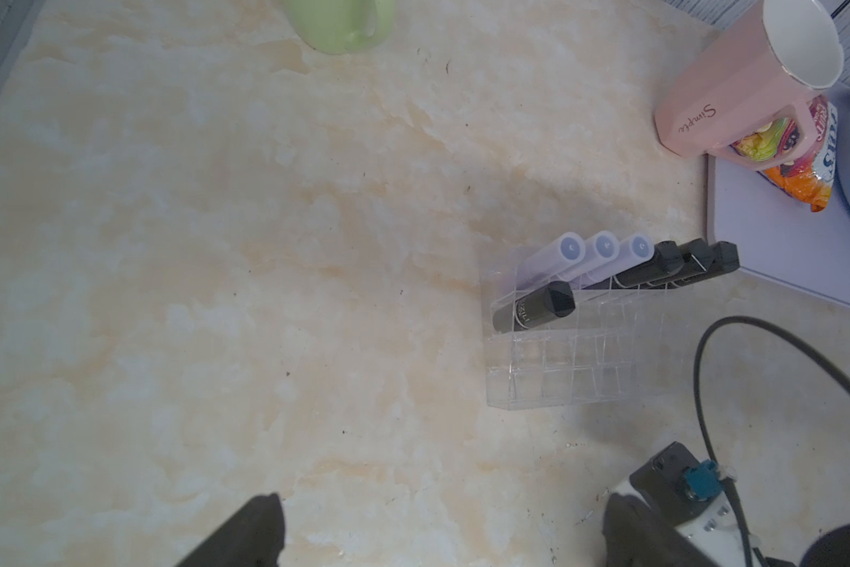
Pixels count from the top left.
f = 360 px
In this wrist-cam shot, is the pink mug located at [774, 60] on the left or the right side of the fingers? Answer in JSON.
=> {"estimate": "right"}
In the image, to point at the pink mug, up or down for the end effector? Answer in JSON.
=> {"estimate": "up"}
How far ahead of your fingertips is the pink mug, counting only the way the gripper faces in centimetres? Answer in JSON.
=> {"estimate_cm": 24.1}
